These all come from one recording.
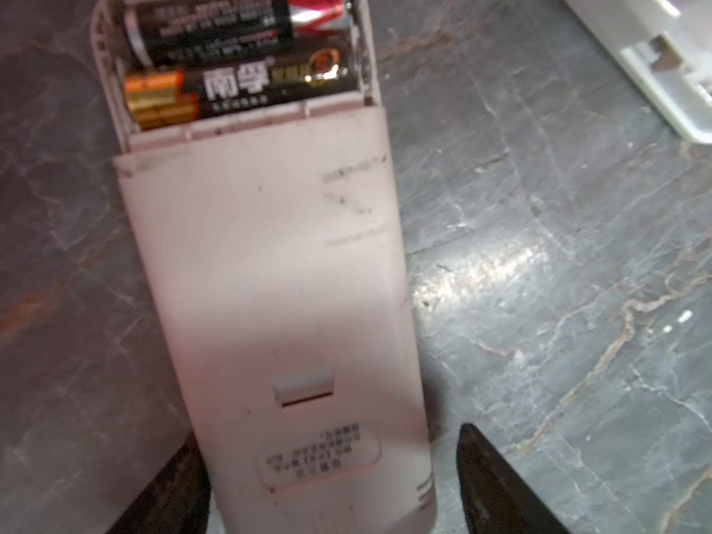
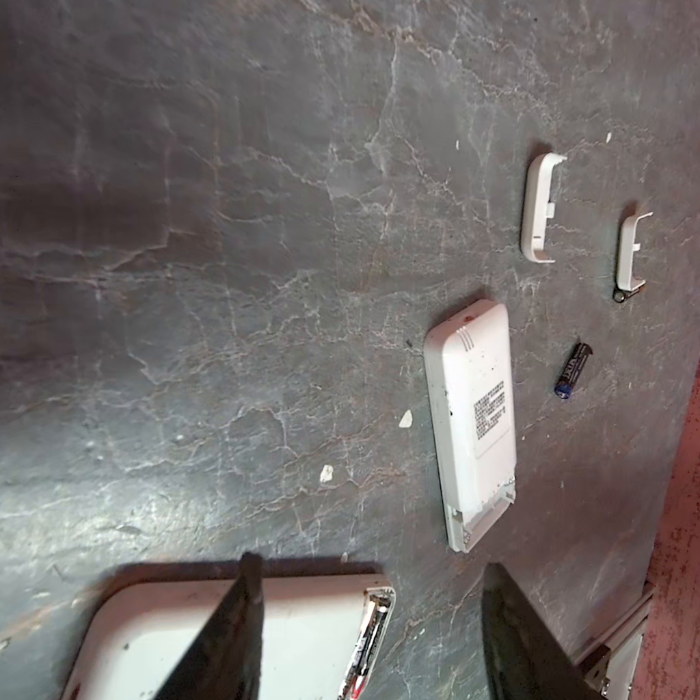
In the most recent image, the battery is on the right.
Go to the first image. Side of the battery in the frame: left.
